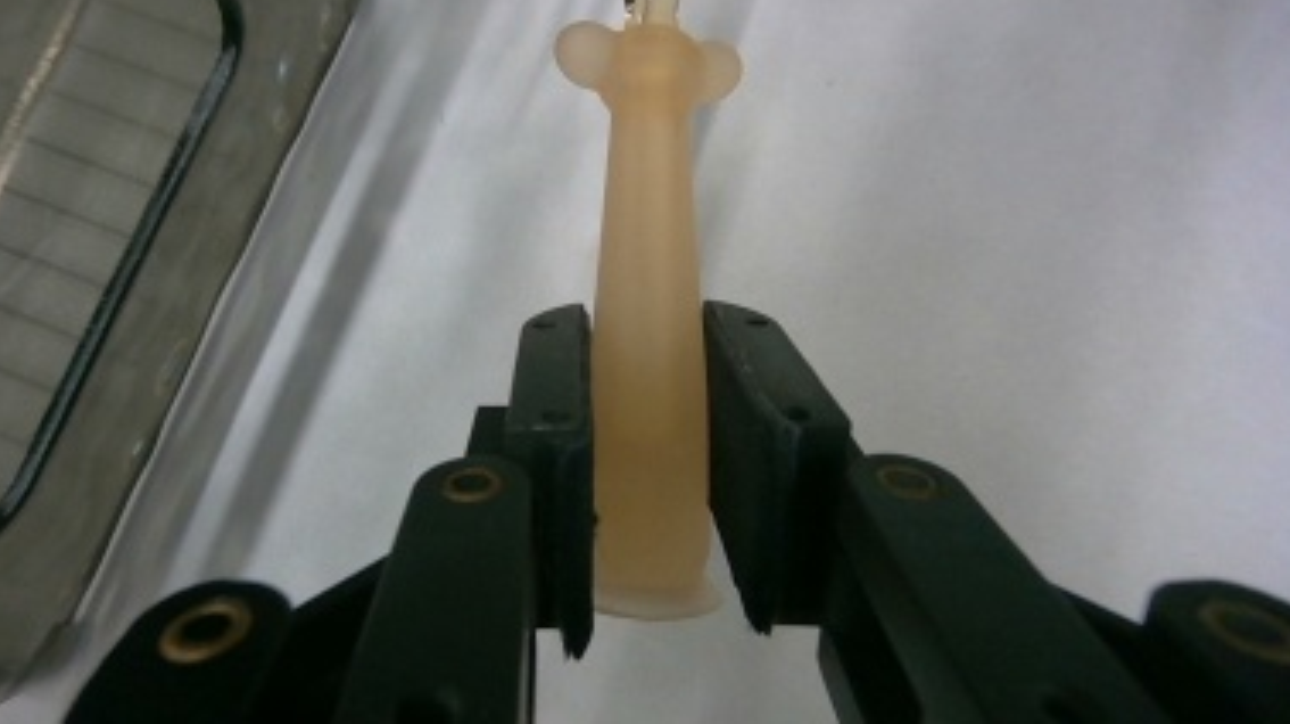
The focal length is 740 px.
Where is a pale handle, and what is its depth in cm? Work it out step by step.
Location: (656, 73)
Edge pixels: (648, 25), (648, 616)
Apparent size = 616 - 25 = 591 px
Real size ≈ 6.9 cm
Depth = focal length * real size / apparent size = 740 * 6.9 / 591 = 8.6 cm
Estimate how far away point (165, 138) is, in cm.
10.4
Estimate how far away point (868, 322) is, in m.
0.140
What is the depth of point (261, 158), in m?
0.132
